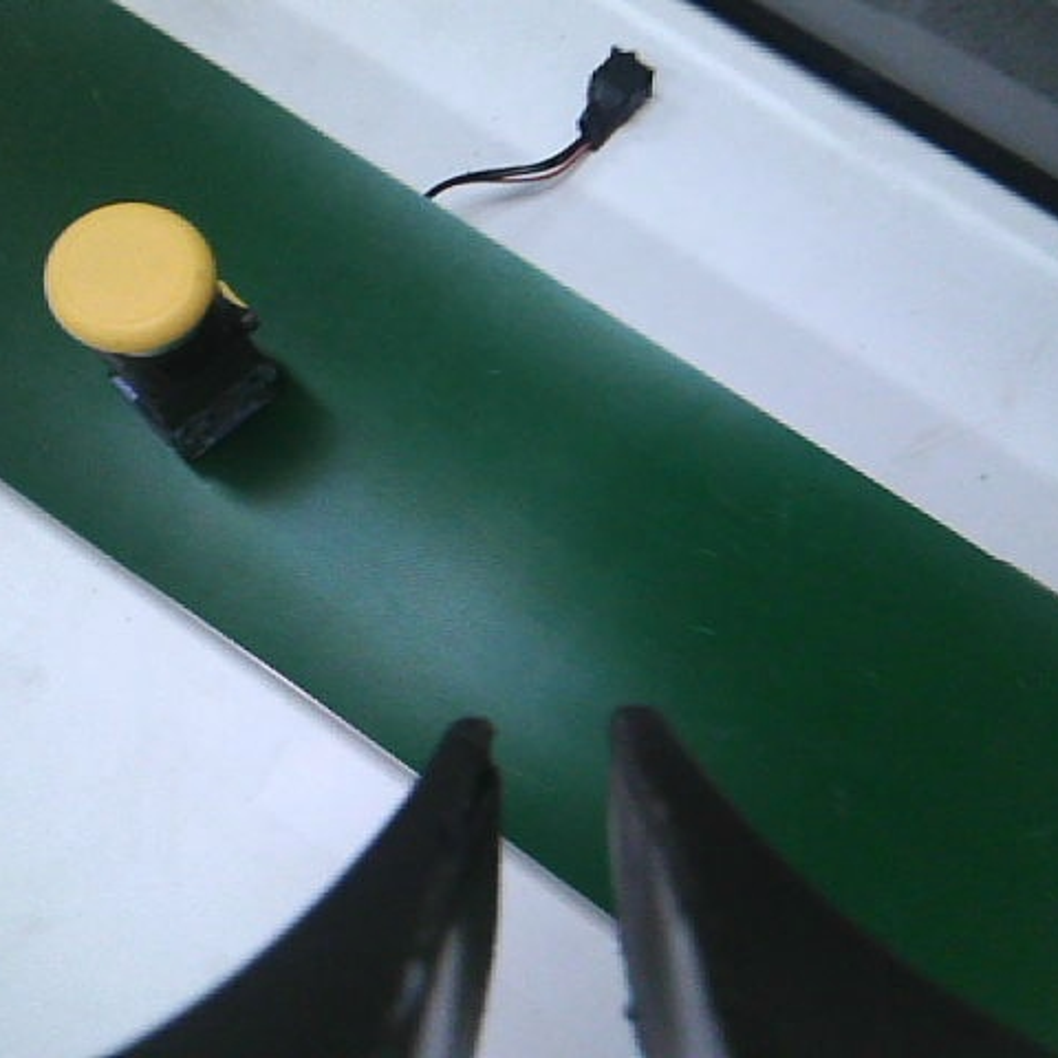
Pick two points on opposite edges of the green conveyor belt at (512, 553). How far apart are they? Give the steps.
Real size ≈ 14.1 cm
Opposite edges: (390, 748), (646, 341)
Size in pixels = √((646 - 390)² + (748 - 341)²) = 481 px
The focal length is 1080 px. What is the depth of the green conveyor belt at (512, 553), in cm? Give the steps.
Distance = focal length × real size / size in pixels = 1080 × 14.1 / 481 = 31.7 cm
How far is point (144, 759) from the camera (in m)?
0.357
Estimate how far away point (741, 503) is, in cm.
32.0
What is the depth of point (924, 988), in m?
0.067
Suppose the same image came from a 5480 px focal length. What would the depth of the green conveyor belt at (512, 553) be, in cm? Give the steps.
Distance = focal length × real size / size in pixels = 5480 × 14.1 / 481 = 160.6 cm
